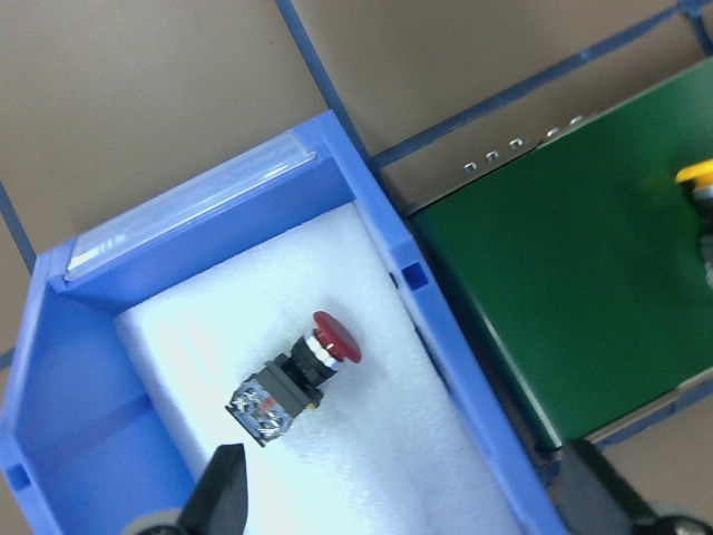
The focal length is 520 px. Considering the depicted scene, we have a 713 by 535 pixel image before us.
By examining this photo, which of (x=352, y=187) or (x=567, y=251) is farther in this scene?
(x=567, y=251)

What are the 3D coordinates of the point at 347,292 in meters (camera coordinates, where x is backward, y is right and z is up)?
(-0.321, -0.008, -0.014)

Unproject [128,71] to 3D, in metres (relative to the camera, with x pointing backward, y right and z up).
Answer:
(-0.356, -0.159, 0.136)

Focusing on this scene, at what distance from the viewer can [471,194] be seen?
27.7cm

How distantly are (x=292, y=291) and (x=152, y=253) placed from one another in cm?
8.4

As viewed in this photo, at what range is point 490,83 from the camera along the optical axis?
349 millimetres

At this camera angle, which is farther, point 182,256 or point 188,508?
point 182,256

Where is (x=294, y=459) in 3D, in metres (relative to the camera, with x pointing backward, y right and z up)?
(-0.320, -0.040, -0.118)

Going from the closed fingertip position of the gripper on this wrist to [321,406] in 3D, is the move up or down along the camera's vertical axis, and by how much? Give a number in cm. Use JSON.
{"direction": "down", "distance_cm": 2.7}

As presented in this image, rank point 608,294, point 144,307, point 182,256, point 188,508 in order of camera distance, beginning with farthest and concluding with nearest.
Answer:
point 144,307, point 182,256, point 608,294, point 188,508

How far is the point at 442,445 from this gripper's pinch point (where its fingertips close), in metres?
0.17

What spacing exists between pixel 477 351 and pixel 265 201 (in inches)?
5.83

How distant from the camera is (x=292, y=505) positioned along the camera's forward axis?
0.32 meters

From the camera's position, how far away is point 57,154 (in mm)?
356

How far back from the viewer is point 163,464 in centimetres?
30.8

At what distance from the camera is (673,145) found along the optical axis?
0.28 m

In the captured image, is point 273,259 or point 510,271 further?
point 273,259

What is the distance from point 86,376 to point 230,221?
0.12 meters

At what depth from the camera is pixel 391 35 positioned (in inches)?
13.82

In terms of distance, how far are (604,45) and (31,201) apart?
40.5cm

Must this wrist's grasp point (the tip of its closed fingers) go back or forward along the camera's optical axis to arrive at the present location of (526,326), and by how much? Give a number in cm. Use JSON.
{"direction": "forward", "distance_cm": 11.4}

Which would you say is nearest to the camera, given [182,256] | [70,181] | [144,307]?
[182,256]

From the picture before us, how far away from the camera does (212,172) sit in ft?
0.99

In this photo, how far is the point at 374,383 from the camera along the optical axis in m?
0.32

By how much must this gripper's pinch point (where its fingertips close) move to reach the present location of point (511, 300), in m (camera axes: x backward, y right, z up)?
(-0.115, 0.069, 0.041)

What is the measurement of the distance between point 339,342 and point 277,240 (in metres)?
0.08
